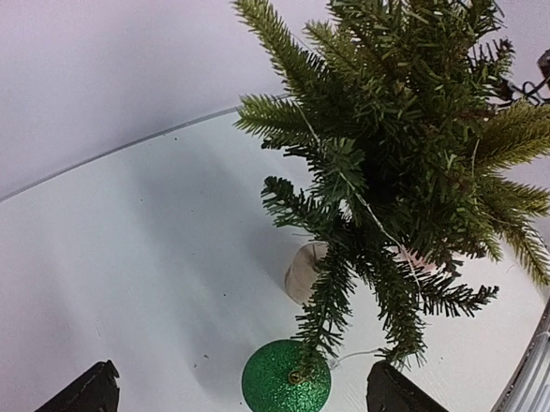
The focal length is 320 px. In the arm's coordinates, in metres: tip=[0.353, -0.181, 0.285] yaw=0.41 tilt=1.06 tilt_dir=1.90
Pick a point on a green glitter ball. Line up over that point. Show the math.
Green glitter ball: pixel (287, 382)
Where the gripper would land: (211, 406)
Gap right in the picture ~ 0.051 m
Gap up in the picture ~ 0.016 m
Picture right, in the arm's axes = (cos(yaw), sin(yaw)) = (cos(0.41), sin(0.41)) = (0.917, 0.399)
Picture up, in the arm's axes = (-sin(yaw), cos(yaw)) = (-0.399, 0.917)
Move = gap right * picture right + gap up * picture up = 0.051 * (0.917, 0.399) + 0.016 * (-0.399, 0.917) = (0.040, 0.035) m
Target = tip + move = (0.353, -0.181) + (0.040, 0.035) = (0.393, -0.146) m
Length of the move = sqrt(0.040**2 + 0.035**2) = 0.053 m
Lined up before moving (within 0.02 m)? 0.053 >= 0.02, so no
